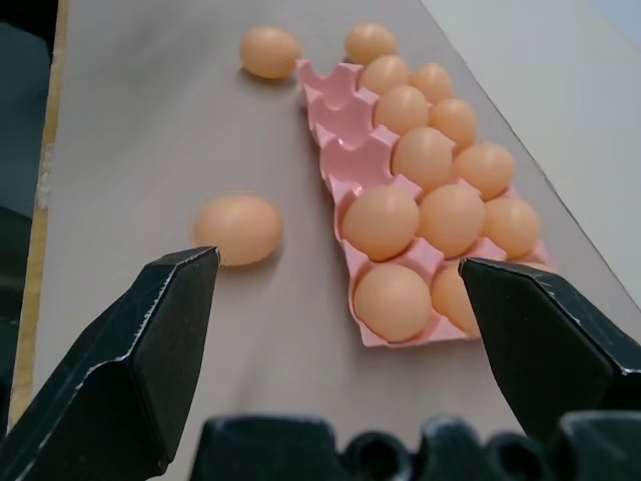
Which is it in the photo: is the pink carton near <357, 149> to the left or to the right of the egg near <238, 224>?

Right

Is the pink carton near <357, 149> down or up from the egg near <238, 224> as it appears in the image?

Up

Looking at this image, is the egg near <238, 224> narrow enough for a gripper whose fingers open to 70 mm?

Yes

